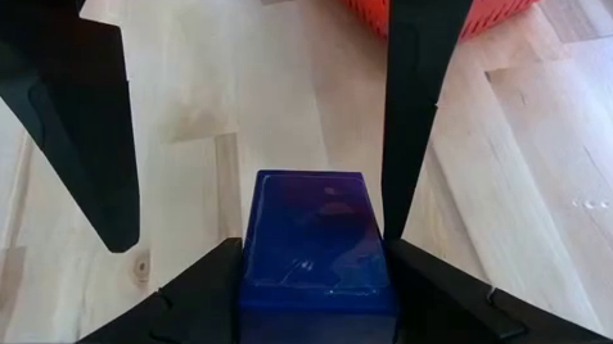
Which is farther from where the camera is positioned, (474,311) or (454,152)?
(454,152)

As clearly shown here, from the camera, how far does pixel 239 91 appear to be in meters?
0.234

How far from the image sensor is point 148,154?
0.218 metres

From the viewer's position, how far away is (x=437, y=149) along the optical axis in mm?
203

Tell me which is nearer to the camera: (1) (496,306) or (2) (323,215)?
(1) (496,306)

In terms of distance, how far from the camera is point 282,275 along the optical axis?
0.090 metres

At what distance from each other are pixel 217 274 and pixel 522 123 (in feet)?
0.583

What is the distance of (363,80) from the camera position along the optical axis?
230 millimetres

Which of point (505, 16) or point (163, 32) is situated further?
point (163, 32)

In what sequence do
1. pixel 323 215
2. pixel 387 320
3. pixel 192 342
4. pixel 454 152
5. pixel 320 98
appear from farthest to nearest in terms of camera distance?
pixel 320 98 → pixel 454 152 → pixel 323 215 → pixel 387 320 → pixel 192 342

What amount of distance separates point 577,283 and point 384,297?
121 mm

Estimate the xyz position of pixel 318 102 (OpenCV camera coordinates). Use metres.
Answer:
(0.006, -0.037, 0.225)

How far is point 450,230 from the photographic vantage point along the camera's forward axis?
0.596 ft

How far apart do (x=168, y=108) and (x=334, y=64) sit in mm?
96

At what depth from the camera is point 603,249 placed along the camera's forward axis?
172mm

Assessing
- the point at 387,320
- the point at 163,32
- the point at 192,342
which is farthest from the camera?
the point at 163,32

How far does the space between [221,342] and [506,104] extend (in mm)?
188

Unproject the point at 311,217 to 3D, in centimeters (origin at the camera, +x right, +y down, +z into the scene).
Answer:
(0.1, 1.2, 10.9)

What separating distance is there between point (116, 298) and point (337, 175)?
120 mm

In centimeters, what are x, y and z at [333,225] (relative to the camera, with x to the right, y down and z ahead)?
(0.7, 1.3, 10.6)

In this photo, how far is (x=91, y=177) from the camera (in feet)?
0.367

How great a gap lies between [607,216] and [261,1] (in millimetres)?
220

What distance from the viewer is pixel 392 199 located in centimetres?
10.1
